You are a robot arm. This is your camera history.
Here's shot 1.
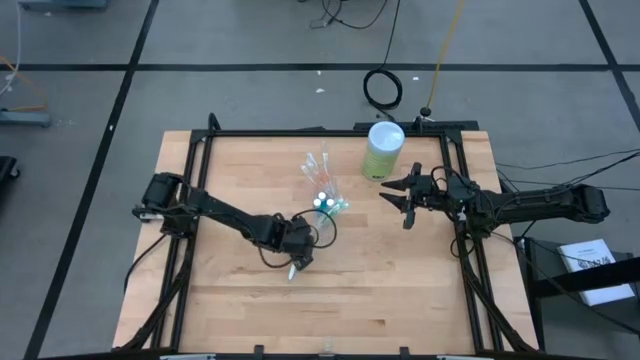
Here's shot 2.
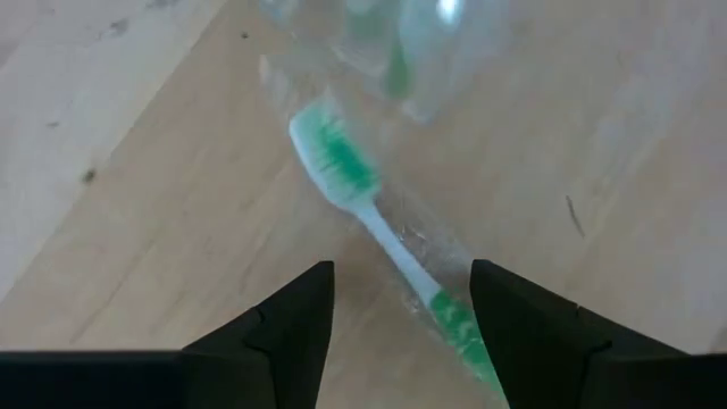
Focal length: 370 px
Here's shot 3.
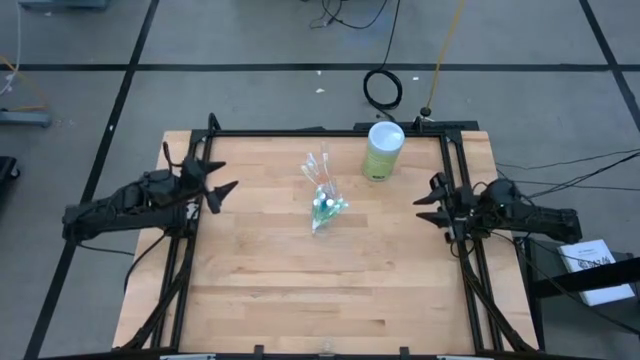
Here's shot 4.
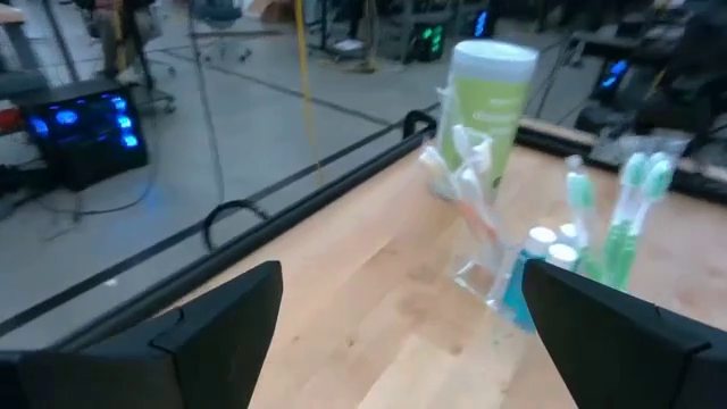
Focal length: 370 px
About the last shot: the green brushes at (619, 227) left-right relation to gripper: Right.
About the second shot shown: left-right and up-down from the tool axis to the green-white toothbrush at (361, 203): Left: 1.2 cm, up: 1.7 cm.
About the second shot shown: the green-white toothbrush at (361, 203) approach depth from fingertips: 1.2 cm.
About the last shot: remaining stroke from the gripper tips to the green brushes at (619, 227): 20.3 cm.
